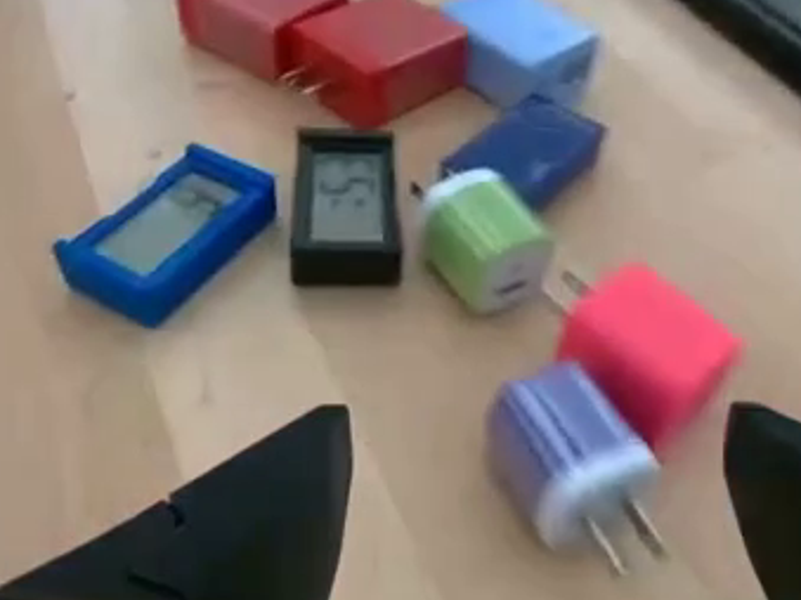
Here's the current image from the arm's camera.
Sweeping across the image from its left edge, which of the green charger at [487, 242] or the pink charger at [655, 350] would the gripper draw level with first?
the green charger
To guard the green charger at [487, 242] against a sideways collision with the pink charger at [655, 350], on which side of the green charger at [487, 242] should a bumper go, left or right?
right
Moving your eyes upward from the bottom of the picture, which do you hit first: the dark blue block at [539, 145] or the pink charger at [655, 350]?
the pink charger
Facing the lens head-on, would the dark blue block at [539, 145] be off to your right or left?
left
